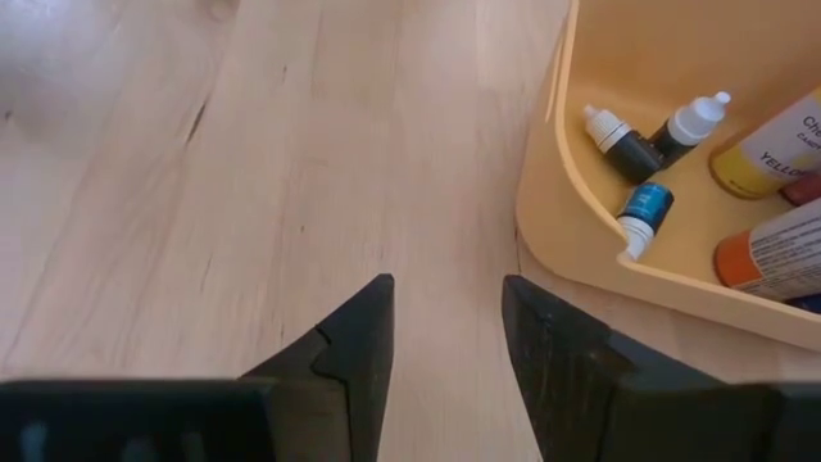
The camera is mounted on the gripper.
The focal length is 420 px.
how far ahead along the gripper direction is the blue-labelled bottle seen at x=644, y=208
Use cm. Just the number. 8.9
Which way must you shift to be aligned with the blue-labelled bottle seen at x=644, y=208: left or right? right
